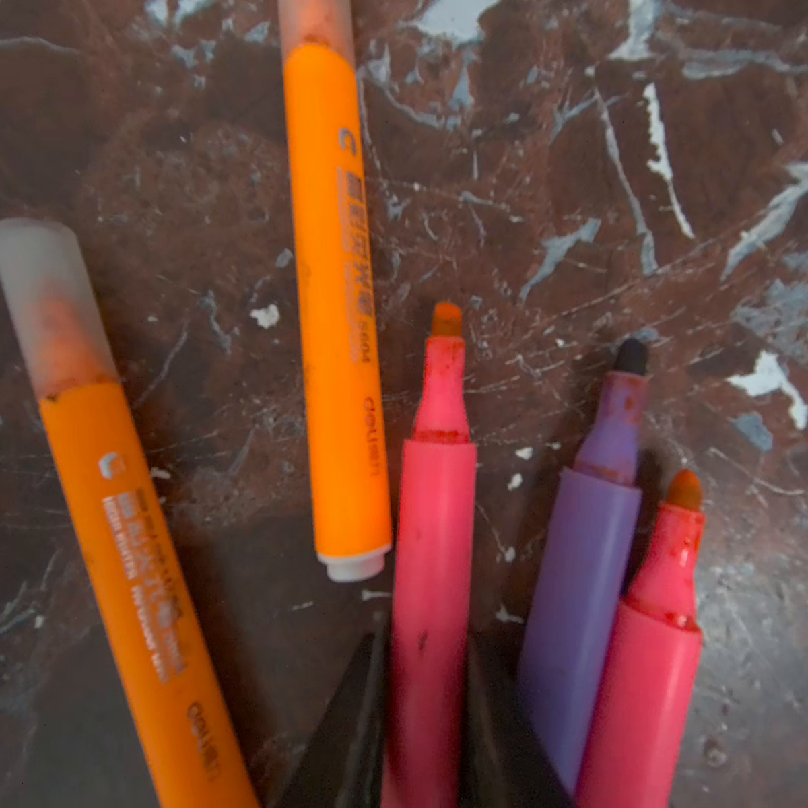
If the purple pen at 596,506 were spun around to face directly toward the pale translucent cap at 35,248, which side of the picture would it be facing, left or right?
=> left
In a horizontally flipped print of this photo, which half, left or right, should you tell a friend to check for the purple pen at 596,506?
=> left
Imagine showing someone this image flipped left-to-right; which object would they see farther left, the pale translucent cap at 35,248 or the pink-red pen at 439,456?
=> the pink-red pen
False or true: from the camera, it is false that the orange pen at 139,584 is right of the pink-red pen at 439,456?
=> true
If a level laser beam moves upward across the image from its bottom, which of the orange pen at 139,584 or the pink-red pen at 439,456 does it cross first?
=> the orange pen
